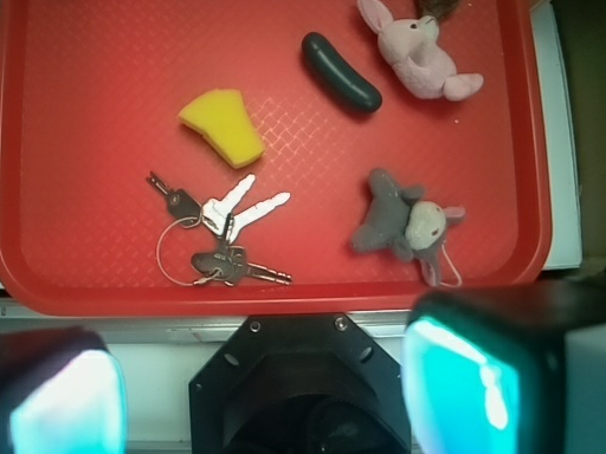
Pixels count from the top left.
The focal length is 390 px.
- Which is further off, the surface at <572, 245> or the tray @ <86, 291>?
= surface at <572, 245>
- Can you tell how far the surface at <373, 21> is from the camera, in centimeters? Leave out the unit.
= 27.5
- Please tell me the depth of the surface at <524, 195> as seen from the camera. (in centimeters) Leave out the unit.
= 30.5
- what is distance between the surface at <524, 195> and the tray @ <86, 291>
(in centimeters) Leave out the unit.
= 33.3
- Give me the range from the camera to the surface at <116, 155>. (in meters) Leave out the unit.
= 0.273
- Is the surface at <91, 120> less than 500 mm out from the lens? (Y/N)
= Y
